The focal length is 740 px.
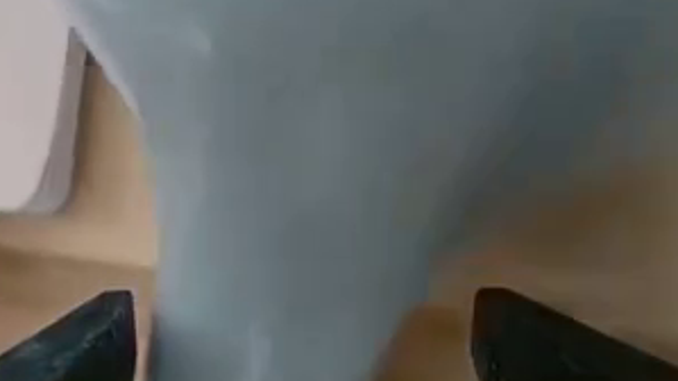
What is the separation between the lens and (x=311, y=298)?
0.11 meters

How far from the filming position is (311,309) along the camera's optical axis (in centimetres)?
10.8

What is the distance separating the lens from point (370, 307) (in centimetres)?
11.3

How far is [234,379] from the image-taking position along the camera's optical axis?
0.348 feet

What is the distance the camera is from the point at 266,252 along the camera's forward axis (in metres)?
0.10

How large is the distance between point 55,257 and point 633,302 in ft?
0.37

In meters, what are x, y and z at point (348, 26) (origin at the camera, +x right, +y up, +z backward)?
(0.001, 0.021, -0.094)

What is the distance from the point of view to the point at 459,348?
0.404 feet

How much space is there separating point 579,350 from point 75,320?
0.06 meters

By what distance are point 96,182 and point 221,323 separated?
0.06 metres

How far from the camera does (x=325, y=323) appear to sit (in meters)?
0.11

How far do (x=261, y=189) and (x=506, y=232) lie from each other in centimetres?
4.5

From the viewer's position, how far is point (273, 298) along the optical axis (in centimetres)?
10.5

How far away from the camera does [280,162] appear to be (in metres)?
0.10

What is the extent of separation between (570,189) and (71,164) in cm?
10.1

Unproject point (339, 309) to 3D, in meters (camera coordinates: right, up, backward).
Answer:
(0.000, -0.017, -0.109)

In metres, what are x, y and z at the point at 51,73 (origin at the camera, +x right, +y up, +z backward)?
(-0.060, 0.024, -0.149)
